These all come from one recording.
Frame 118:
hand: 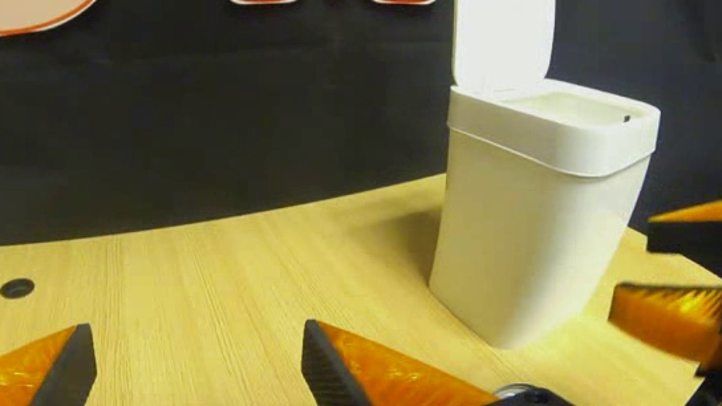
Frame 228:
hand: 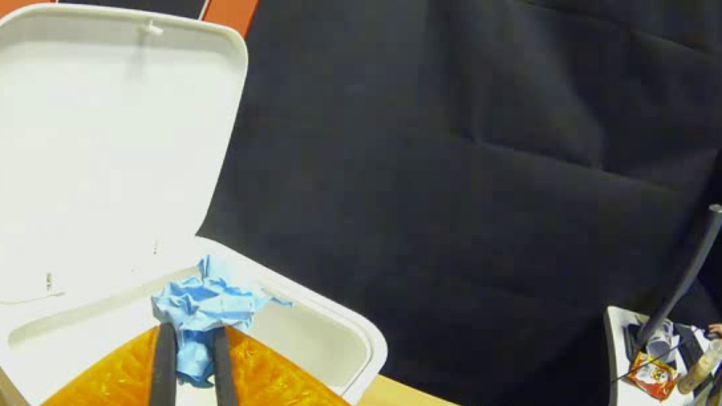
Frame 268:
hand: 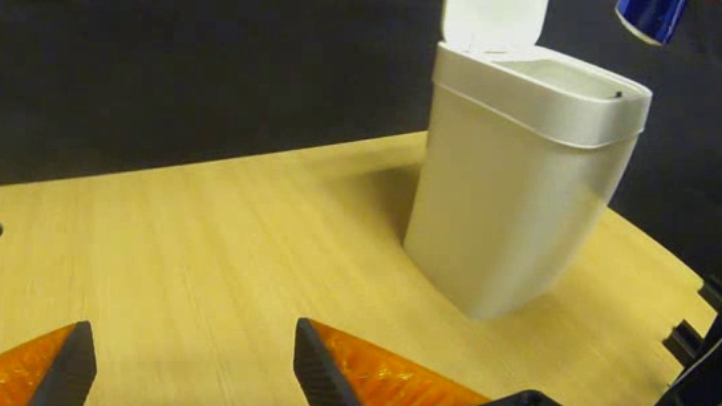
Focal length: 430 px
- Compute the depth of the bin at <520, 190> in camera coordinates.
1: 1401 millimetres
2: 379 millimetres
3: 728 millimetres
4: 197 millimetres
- 2
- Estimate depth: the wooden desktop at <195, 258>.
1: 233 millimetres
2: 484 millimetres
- 2
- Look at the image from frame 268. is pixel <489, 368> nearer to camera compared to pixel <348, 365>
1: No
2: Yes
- 1
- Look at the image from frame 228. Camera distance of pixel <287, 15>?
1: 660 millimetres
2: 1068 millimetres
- 1
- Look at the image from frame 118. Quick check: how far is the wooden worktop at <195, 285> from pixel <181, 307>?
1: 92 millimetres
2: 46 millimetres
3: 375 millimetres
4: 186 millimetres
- 2
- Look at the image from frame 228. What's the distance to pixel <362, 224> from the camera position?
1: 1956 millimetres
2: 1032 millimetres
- 2
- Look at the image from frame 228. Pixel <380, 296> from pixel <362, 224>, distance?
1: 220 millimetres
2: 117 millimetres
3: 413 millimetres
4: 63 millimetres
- 1
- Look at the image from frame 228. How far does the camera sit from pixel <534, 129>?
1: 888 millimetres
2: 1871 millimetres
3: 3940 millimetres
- 1
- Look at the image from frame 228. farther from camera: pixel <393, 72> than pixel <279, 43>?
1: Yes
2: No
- 1
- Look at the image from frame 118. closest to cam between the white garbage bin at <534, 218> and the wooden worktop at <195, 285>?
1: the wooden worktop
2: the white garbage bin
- 2
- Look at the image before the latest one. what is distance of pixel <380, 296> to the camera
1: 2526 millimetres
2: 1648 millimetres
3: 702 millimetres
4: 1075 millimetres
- 4
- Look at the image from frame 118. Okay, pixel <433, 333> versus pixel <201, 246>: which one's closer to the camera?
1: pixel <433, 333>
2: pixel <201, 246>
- 1
